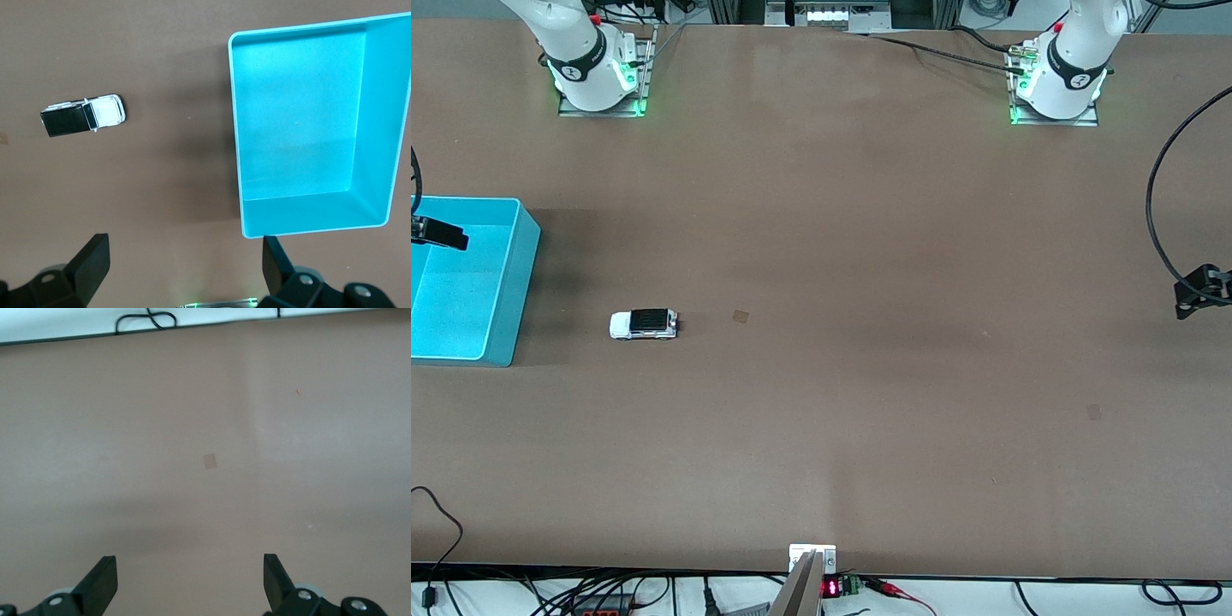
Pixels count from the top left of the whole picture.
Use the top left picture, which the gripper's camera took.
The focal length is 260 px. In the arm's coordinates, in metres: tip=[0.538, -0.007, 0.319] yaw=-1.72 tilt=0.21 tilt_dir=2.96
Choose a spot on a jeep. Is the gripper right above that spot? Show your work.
Jeep: at (84, 115)
Going straight down, the gripper lands at: (198, 122)
Gap right in the picture ≈ -0.180 m
Gap up in the picture ≈ 0.025 m
Picture right, in the arm's axes = (cos(yaw), sin(yaw)) = (cos(-1.72), sin(-1.72)) = (-0.149, -0.989)
Picture up, in the arm's axes = (-sin(yaw), cos(yaw)) = (0.989, -0.149)
Move = gap right × picture right + gap up × picture up = -0.180 × (-0.149, -0.989) + 0.025 × (0.989, -0.149) = (0.052, 0.174) m
Target = tip + move = (0.538, -0.007) + (0.052, 0.174) = (0.590, 0.167) m
Length of the move = √(0.052² + 0.174²) = 0.182 m
Lined up (within 0.02 m)? 0.182 ≥ 0.02, so no
